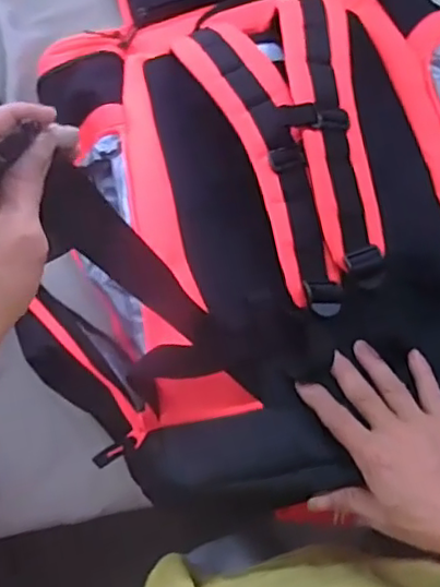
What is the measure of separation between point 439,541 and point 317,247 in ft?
0.80

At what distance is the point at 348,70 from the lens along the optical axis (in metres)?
0.58

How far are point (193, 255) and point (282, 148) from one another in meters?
0.12

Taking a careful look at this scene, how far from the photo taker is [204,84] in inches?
24.40

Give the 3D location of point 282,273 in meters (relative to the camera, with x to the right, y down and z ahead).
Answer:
(0.054, -0.018, 0.558)

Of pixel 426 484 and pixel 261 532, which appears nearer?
pixel 426 484

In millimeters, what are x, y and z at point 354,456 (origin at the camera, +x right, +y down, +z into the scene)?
(106, 126, 514)

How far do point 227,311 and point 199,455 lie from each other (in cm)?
12.5

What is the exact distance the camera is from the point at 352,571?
568 mm

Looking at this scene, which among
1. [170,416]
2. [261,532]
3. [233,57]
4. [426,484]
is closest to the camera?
[426,484]

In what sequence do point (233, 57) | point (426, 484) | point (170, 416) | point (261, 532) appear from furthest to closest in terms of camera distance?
point (261, 532) → point (233, 57) → point (170, 416) → point (426, 484)

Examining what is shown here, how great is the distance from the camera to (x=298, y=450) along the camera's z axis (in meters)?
0.52

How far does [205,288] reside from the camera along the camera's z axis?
1.896 ft

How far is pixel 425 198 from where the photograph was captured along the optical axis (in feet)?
2.05

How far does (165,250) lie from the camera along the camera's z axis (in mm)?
592

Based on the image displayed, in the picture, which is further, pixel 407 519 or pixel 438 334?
pixel 438 334

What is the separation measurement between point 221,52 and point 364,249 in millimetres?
254

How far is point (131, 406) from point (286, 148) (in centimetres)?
25.1

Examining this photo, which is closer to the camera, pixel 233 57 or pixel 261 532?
pixel 233 57

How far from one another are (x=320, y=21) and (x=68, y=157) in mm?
331

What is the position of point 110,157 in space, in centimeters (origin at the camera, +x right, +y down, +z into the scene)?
(-11.3, -14.4, 68.9)

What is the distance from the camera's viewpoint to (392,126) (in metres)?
0.67

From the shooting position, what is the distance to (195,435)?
51.3 cm
